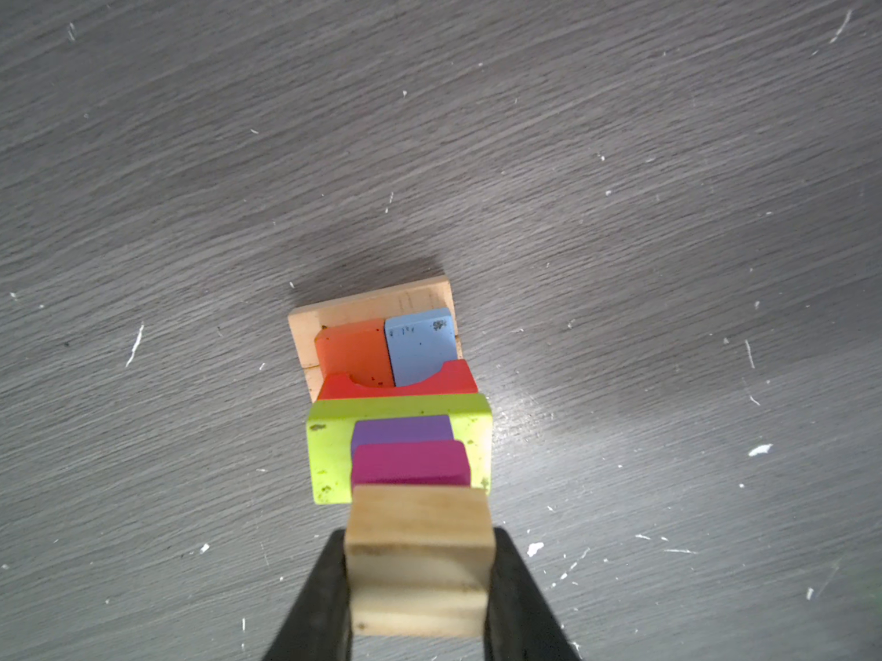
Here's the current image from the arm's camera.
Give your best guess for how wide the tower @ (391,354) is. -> roughly 2.4 inches
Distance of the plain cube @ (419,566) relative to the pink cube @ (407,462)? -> roughly 1.1 inches
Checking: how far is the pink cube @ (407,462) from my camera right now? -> roughly 4.1 inches
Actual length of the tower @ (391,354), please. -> roughly 4.8 inches
